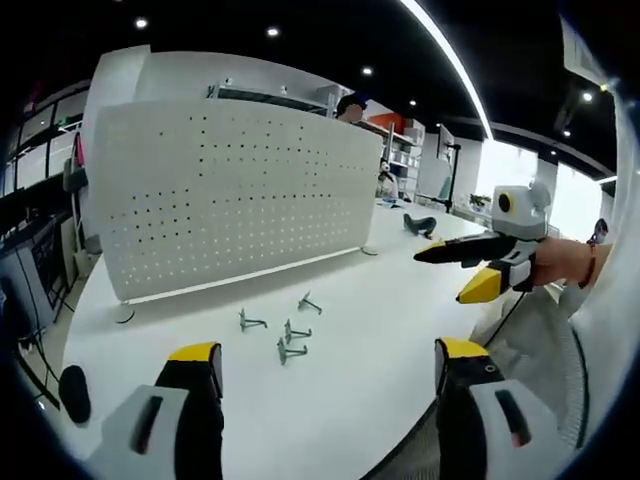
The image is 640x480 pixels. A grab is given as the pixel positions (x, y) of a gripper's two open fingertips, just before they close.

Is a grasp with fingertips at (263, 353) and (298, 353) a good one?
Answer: Yes

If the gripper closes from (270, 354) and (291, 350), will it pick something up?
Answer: Yes

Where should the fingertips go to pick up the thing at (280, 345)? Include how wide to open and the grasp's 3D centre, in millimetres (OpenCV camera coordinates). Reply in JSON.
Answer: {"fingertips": [[270, 354], [292, 351]], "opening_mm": 32, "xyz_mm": [-63, 156, 273]}

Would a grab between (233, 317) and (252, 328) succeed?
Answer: Yes

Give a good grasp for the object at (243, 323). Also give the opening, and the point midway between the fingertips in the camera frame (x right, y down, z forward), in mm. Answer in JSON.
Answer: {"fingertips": [[234, 322], [259, 319]], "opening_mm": 43, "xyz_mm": [-131, 128, 323]}

